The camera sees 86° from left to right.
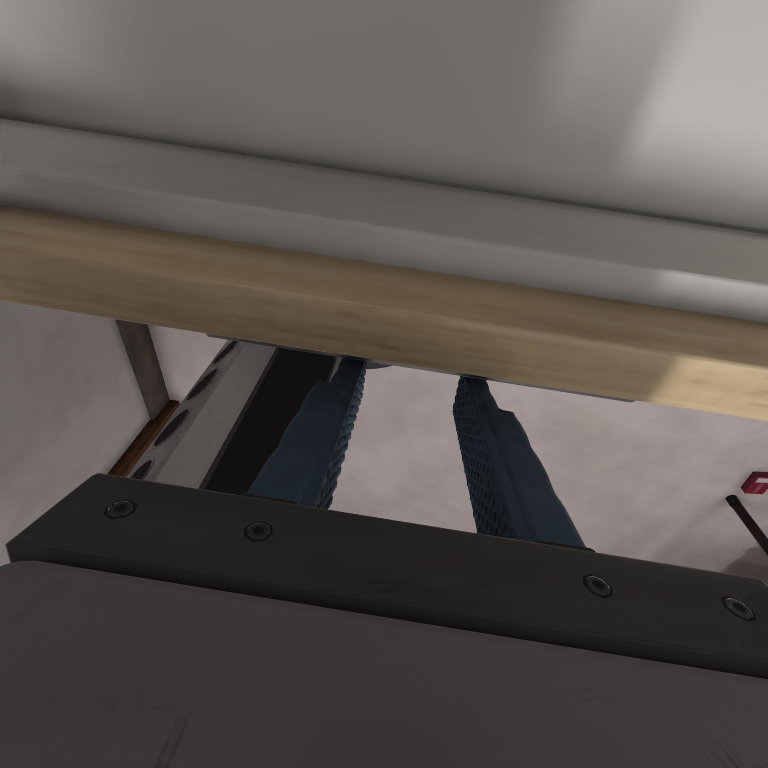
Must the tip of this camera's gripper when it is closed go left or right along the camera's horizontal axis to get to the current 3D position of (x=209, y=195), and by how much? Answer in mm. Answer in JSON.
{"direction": "left", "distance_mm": 67}

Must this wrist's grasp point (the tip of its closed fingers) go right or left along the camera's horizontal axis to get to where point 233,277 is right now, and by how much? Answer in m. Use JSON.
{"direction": "left", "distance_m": 0.055}

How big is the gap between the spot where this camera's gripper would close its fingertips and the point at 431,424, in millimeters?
1004

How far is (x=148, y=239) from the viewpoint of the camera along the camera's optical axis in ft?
0.41

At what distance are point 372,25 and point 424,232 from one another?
3.15 inches

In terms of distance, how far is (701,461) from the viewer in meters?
1.17

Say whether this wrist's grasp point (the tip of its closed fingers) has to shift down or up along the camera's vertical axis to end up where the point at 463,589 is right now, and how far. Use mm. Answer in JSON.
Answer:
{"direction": "down", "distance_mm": 33}

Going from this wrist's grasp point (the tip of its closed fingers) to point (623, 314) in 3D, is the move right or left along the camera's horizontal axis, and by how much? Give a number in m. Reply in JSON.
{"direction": "right", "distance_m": 0.058}

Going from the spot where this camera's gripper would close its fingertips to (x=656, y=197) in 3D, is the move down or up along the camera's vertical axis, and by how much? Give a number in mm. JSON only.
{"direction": "up", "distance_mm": 73}

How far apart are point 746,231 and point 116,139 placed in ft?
0.84

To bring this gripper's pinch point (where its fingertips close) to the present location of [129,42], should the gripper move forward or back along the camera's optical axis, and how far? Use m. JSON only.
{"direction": "back", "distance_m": 0.059}

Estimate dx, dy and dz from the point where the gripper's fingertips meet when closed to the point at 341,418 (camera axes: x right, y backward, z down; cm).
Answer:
(-2.8, 7.2, 1.2)

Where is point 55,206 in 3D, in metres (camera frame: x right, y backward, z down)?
(-0.103, -0.129, -0.056)

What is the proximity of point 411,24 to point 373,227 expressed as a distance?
3.03 inches

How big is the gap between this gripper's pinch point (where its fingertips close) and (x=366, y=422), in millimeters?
1021

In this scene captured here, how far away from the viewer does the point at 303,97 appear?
15.4 centimetres

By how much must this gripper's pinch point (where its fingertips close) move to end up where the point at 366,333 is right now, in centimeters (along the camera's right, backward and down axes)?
(-1.8, 9.4, -1.3)

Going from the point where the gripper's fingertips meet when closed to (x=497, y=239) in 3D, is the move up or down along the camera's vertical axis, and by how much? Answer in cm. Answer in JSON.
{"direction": "up", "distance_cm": 4.3}

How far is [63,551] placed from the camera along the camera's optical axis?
0.201 feet

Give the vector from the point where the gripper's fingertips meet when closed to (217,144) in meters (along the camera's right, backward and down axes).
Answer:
(-0.082, 0.041, -0.097)
